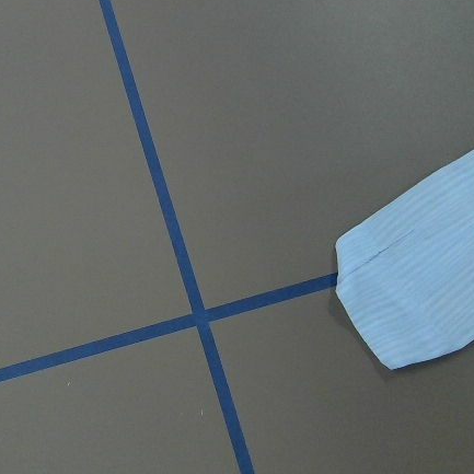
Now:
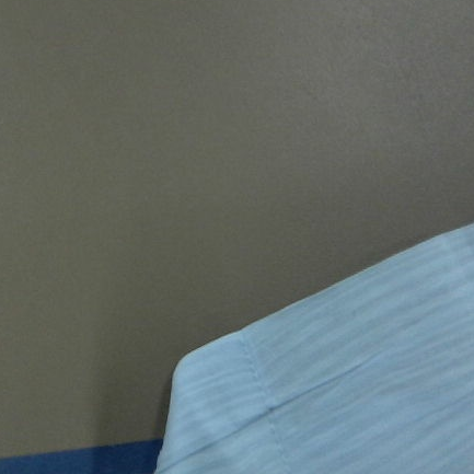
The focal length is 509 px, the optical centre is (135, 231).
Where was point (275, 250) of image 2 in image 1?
[368, 188]
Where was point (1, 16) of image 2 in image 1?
[218, 106]
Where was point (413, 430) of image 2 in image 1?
[440, 251]
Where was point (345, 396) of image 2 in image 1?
[409, 242]
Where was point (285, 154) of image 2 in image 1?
[364, 145]
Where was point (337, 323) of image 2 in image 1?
[401, 214]
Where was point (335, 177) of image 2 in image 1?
[389, 152]
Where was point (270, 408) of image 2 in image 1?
[379, 252]
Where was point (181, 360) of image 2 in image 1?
[337, 239]
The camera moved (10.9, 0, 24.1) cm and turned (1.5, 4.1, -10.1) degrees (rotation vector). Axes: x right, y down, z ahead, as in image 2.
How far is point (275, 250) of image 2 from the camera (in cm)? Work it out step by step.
Same point in image 1: (368, 188)
Lens distortion: small
With the camera's turn undone = (368, 188) rotated by (-1.5, -4.1, 10.1) degrees = (328, 239)
Shift in x = 328 - 275 = 53 px
Pixels from centre = 328 - 135 = 193 px
Depth = (focal length * move right - pixels from centre * move ahead) / shift = (509 * 10.9 - 193 * 24.1) / 53 = (5548.1 - 4651.3) / 53 = 896.8 / 53 = 16.9 cm
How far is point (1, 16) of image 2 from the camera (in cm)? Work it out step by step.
Same point in image 1: (218, 106)
Lens distortion: small
With the camera's turn undone = (218, 106) rotated by (-1.5, -4.1, 10.1) degrees = (200, 134)
Shift in x = 200 - 1 = 199 px
Pixels from centre = 200 - 135 = 65 px
Depth = (focal length * move right - pixels from centre * move ahead) / shift = (509 * 10.9 - 65 * 24.1) / 199 = (5548.1 - 1566.5) / 199 = 3981.6 / 199 = 20.0 cm
